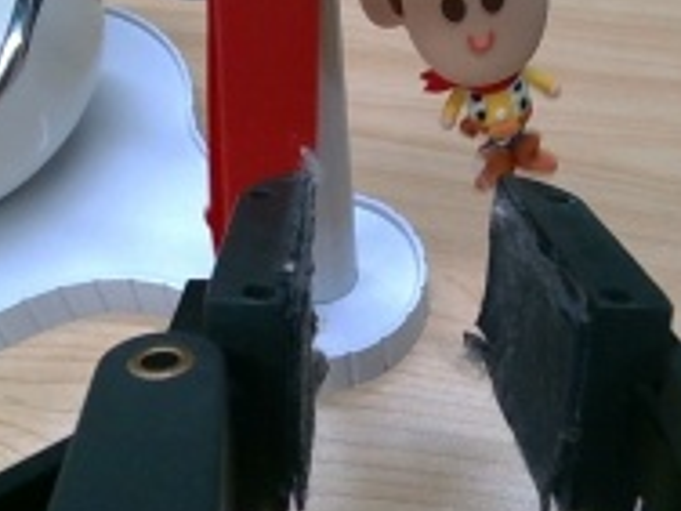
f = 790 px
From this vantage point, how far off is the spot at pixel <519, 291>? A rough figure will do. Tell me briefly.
It's about 9 centimeters away.
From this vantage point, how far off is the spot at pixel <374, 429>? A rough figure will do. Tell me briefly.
It's about 20 centimeters away.
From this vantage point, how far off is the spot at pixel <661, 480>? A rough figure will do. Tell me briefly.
It's about 7 centimeters away.
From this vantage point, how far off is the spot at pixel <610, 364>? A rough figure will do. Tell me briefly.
It's about 8 centimeters away.
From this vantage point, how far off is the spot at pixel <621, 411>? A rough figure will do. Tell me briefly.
It's about 8 centimeters away.
